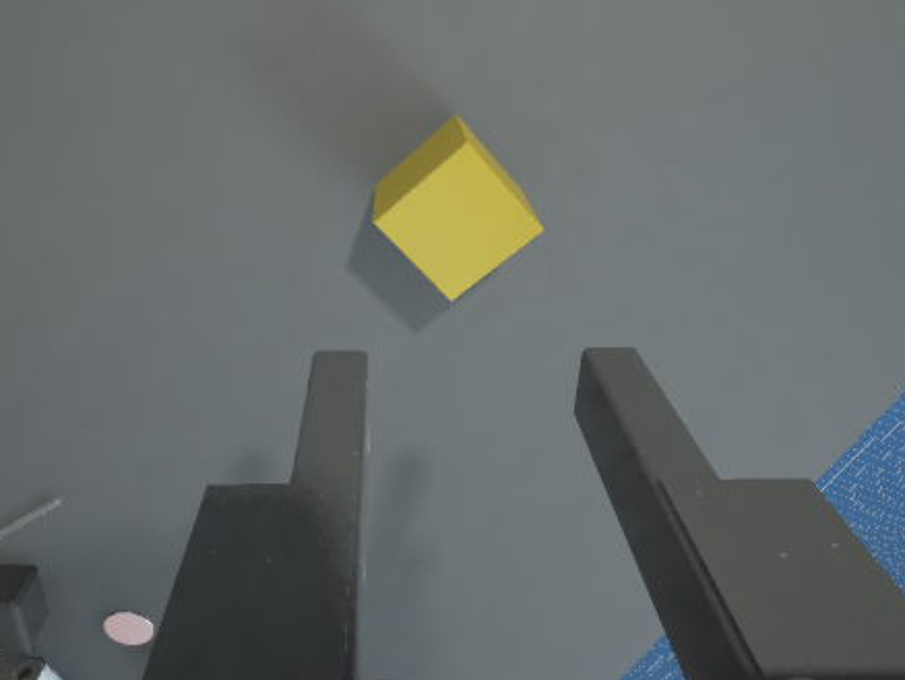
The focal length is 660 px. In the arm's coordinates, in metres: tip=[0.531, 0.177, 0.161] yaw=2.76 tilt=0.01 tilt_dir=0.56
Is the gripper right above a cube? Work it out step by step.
Cube: at (453, 209)
Going straight down, the gripper lands at: (442, 224)
Error right in the picture ~ 0.004 m
Error up in the picture ~ 0.005 m
Picture right, in the arm's axes = (cos(yaw), sin(yaw)) = (cos(2.76), sin(2.76)) = (-0.928, 0.372)
Picture up, in the arm's axes = (-sin(yaw), cos(yaw)) = (-0.372, -0.928)
Move = error right * picture right + error up * picture up = 0.004 * (-0.928, 0.372) + 0.005 * (-0.372, -0.928) = (-0.006, -0.003) m
Goal = tip + move = (0.531, 0.177) + (-0.006, -0.003) = (0.525, 0.174) m
Length of the move = sqrt((-0.006)**2 + (-0.003)**2) = 0.007 m
Lined up (within 0.02 m)? 0.007 < 0.02, so yes
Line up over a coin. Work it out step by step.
Coin: at (129, 627)
Going straight down, the gripper lands at: (442, 224)
Error right in the picture ~ -0.154 m
Error up in the picture ~ -0.235 m
Picture right, in the arm's axes = (cos(yaw), sin(yaw)) = (cos(2.76), sin(2.76)) = (-0.928, 0.372)
Picture up, in the arm's axes = (-sin(yaw), cos(yaw)) = (-0.372, -0.928)
Move = error right * picture right + error up * picture up = -0.154 * (-0.928, 0.372) + (-0.235) * (-0.372, -0.928) = (0.230, 0.161) m
Goal = tip + move = (0.531, 0.177) + (0.230, 0.161) = (0.761, 0.338) m
Length of the move = sqrt(0.230**2 + 0.161**2) = 0.281 m
Lined up before the move (within 0.02 m)? 0.281 >= 0.02, so no
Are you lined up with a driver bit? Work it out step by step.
Driver bit: at (5, 532)
Going straight down, the gripper lands at: (442, 224)
Error right in the picture ~ -0.198 m
Error up in the picture ~ -0.165 m
Picture right, in the arm's axes = (cos(yaw), sin(yaw)) = (cos(2.76), sin(2.76)) = (-0.928, 0.372)
Picture up, in the arm's axes = (-sin(yaw), cos(yaw)) = (-0.372, -0.928)
Move = error right * picture right + error up * picture up = -0.198 * (-0.928, 0.372) + (-0.165) * (-0.372, -0.928) = (0.245, 0.079) m
Goal = tip + move = (0.531, 0.177) + (0.245, 0.079) = (0.776, 0.256) m
Length of the move = sqrt(0.245**2 + 0.079**2) = 0.257 m
Lined up (within 0.02 m)? 0.257 >= 0.02, so no
